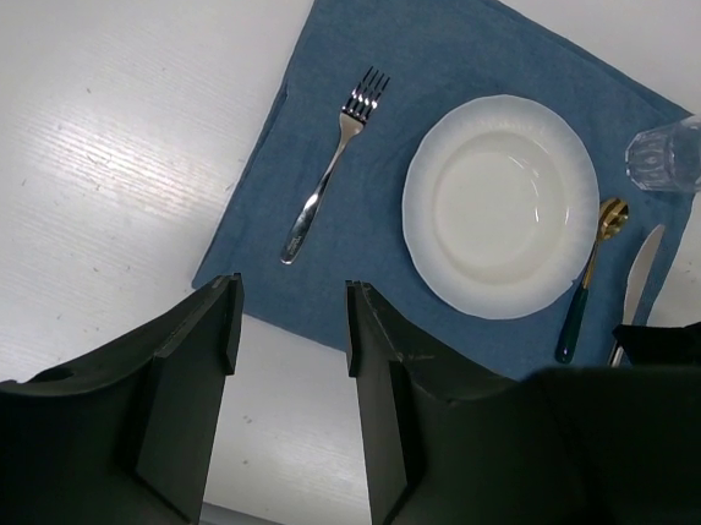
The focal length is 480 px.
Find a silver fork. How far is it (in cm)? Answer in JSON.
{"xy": [356, 111], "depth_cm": 44.3}
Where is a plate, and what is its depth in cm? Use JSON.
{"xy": [500, 200], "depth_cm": 47.5}
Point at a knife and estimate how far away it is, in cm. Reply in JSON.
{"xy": [642, 264], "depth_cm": 52.6}
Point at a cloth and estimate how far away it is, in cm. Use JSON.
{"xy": [452, 47], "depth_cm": 45.9}
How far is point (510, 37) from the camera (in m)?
0.472
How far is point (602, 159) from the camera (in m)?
0.507
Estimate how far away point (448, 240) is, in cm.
46.3
